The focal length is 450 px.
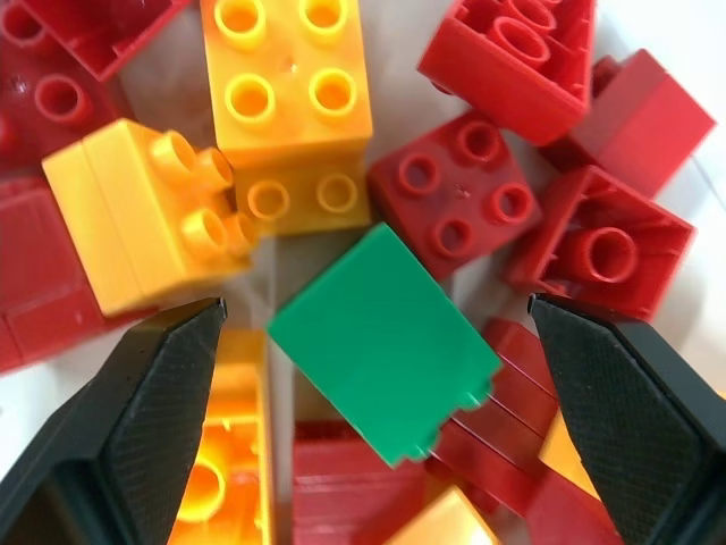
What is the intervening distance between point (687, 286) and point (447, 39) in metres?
0.100

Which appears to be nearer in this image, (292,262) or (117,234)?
(117,234)

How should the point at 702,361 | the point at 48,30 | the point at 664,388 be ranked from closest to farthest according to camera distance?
the point at 664,388 → the point at 48,30 → the point at 702,361

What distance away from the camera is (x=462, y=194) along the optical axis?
0.103 meters

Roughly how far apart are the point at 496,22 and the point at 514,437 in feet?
0.314

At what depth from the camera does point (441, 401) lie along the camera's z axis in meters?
0.098

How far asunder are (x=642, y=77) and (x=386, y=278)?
82mm

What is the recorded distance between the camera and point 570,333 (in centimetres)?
8.6

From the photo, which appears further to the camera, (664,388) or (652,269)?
(652,269)

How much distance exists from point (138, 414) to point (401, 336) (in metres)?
0.053

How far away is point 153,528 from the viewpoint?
0.066 m

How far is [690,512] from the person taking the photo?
0.060 metres

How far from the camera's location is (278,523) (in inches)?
4.52

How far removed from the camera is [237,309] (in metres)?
0.116

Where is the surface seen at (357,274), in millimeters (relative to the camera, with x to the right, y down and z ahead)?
(0, 0, 94)

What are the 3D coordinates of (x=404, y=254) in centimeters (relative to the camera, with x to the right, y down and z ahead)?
(1.0, -0.4, 9.5)

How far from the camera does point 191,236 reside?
8.7 cm

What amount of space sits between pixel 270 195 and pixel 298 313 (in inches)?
1.10

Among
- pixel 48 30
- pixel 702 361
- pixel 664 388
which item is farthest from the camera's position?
pixel 702 361

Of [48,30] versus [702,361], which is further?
[702,361]

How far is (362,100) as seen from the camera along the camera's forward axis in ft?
0.303

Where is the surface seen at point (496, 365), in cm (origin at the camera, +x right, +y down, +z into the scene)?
(3.1, 2.1, 9.9)

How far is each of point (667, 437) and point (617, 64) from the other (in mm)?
93
